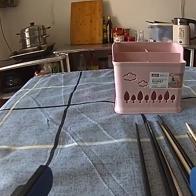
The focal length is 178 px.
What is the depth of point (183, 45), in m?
1.259
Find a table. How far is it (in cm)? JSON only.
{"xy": [65, 149], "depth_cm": 27.0}
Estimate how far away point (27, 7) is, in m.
1.343
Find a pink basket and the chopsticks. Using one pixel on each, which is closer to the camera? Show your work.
Pink basket: pixel (147, 86), depth ~ 34.9 cm
Chopsticks: pixel (168, 178), depth ~ 21.4 cm
Depths: 21.4 < 34.9
Closer to the camera: chopsticks
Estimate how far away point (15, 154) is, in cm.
25.9
